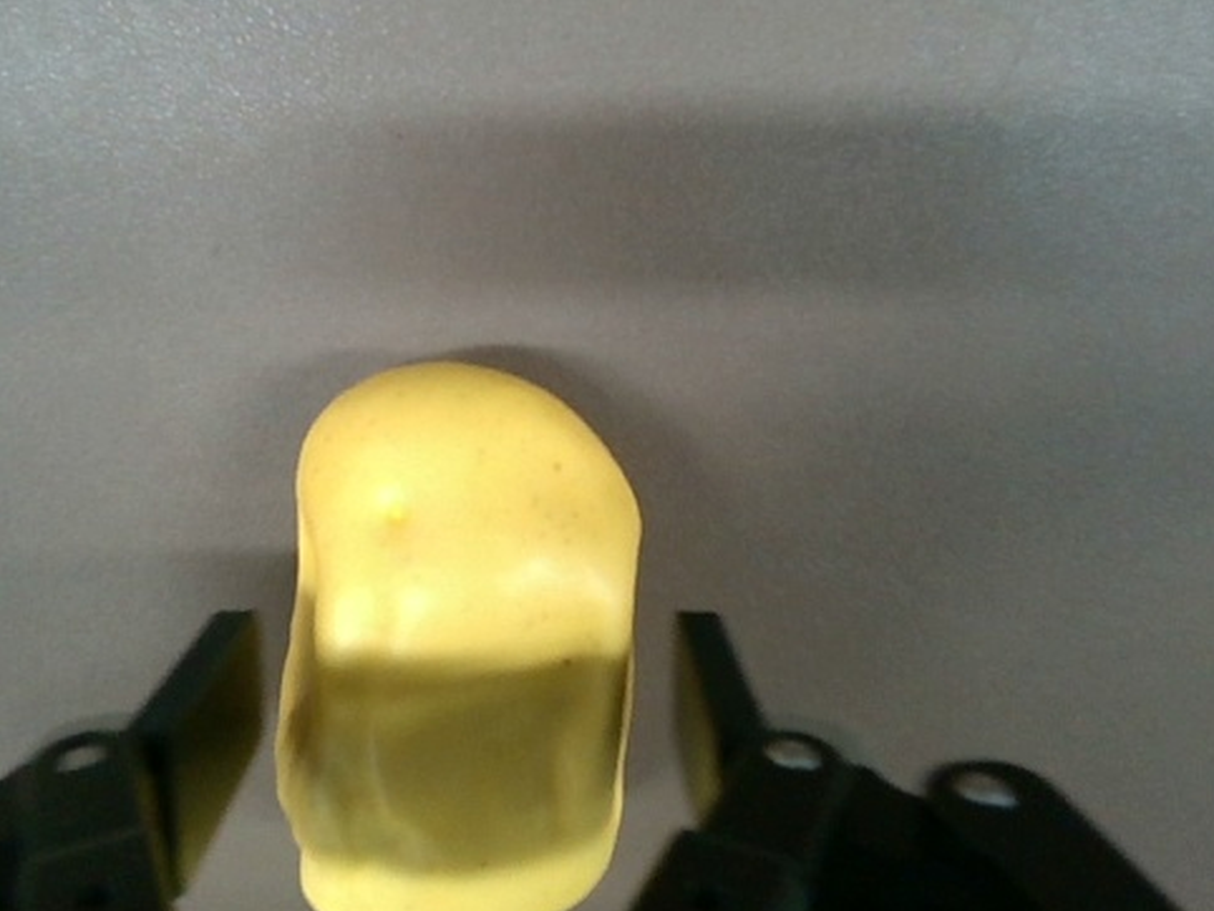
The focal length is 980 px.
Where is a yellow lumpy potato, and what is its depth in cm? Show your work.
Position in the image: (452, 746)
Endpoints: (292, 634), (632, 658)
Size in the image = sqrt((632 - 292)^2 + (658 - 634)^2) = 341 px
Real size: about 5.0 cm
Distance from the camera = focal length * real size / size in the image = 980 * 5.0 / 341 = 14.4 cm
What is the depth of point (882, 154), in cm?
16.2
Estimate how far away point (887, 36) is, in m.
0.158
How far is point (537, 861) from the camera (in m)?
0.137
